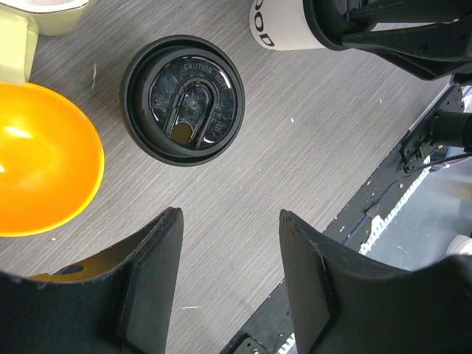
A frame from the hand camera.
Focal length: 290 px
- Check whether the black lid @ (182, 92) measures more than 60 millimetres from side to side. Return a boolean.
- true
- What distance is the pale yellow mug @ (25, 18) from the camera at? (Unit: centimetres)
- It's roughly 15.7 centimetres from the lens.
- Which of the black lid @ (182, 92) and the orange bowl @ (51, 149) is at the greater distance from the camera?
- It would be the orange bowl.
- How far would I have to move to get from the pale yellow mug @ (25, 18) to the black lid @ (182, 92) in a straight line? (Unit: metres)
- Estimated: 0.091 metres.
